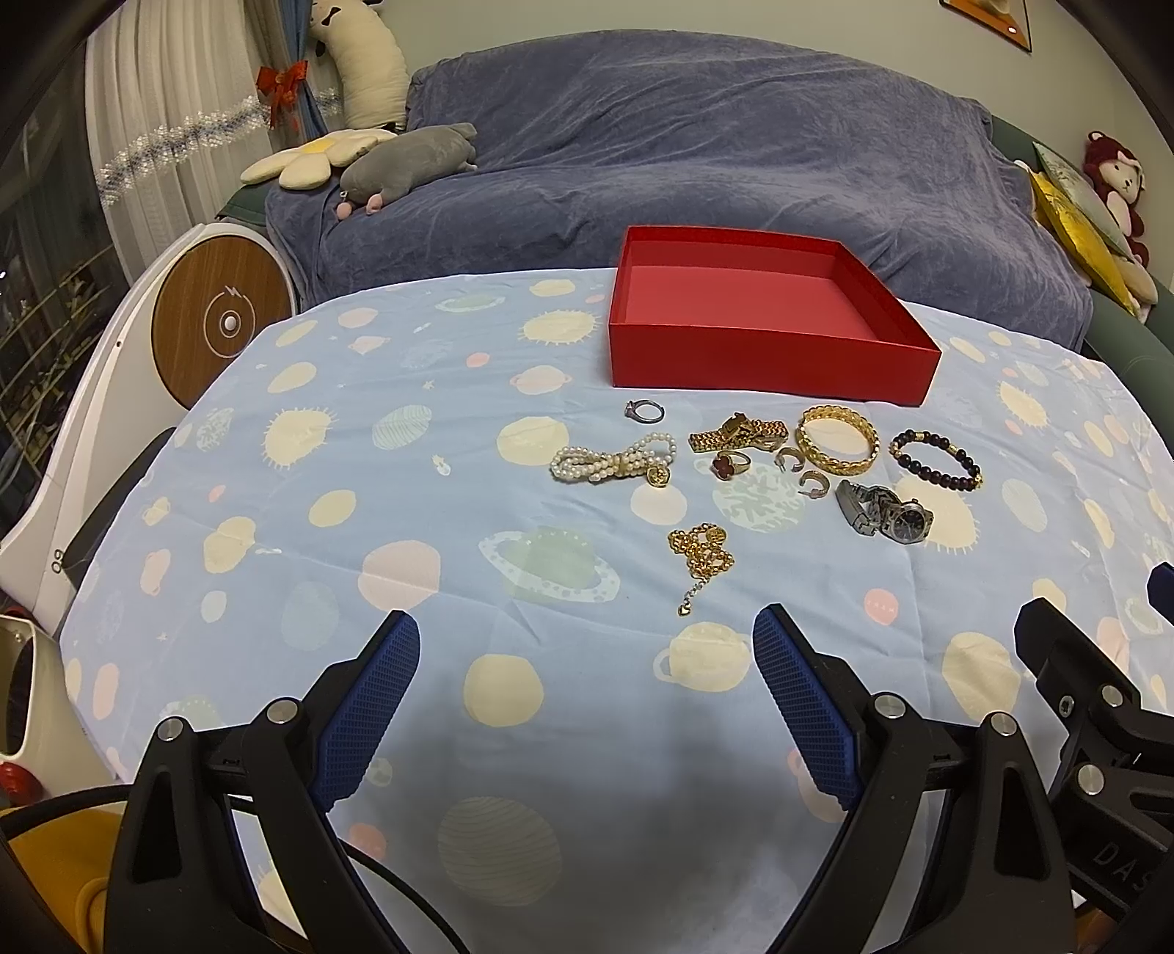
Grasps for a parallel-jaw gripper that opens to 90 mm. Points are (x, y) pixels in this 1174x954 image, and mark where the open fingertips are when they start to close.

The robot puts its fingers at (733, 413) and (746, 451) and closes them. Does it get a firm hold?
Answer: Yes

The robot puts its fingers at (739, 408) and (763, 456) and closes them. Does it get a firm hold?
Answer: Yes

